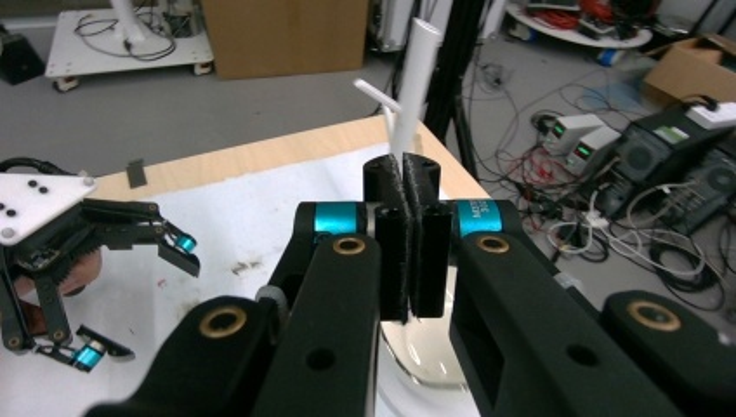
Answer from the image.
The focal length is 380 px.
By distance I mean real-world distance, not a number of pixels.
range pixel <122, 284> to pixel <356, 153>: 13 inches
range pixel <316, 148> to pixel <551, 171>: 51 inches
range pixel <30, 330> to pixel <497, 287>: 13 inches
camera distance pixel <122, 284> minus pixel <30, 330>: 5 inches
front-most of pixel <497, 287>, pixel <356, 153>: pixel <497, 287>
farther object (pixel <551, 171> | pixel <316, 148>): pixel <551, 171>
camera depth of pixel <473, 125>: 69 inches
